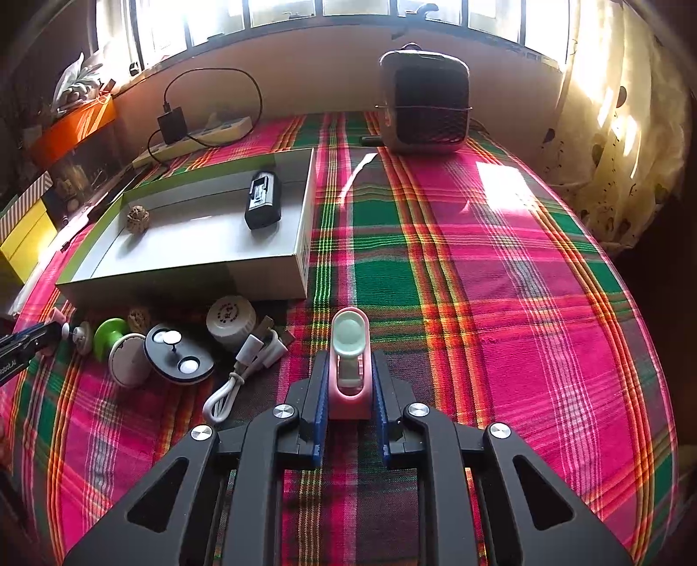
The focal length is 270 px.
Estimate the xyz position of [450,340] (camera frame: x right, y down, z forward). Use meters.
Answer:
(0.056, 0.026, 0.136)

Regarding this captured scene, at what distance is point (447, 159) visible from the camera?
287 millimetres

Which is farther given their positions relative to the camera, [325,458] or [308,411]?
[325,458]

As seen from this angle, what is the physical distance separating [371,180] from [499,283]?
0.511 ft

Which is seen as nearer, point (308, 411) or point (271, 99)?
point (308, 411)

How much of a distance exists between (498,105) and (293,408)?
2.116 feet

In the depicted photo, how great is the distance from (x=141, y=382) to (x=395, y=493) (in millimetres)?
150

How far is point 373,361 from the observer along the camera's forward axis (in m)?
0.113

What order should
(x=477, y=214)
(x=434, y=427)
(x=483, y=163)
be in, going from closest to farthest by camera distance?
(x=434, y=427) < (x=477, y=214) < (x=483, y=163)

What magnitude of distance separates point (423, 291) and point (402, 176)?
0.495 feet

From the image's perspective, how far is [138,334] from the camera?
0.116m

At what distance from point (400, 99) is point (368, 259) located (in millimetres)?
204

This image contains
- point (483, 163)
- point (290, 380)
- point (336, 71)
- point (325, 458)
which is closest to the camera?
point (325, 458)

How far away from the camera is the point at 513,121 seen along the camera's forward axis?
0.423 m

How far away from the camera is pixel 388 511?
84 mm

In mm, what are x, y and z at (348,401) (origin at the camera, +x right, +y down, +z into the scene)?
(1, 44, 102)

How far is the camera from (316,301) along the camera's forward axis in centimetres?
15.5

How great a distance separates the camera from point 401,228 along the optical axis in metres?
0.197

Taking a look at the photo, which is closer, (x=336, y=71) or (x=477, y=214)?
(x=477, y=214)

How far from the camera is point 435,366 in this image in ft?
0.417

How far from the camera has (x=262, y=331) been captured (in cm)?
12.5

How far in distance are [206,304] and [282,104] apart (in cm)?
48.4

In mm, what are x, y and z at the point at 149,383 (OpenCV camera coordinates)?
(-118, 55, 123)
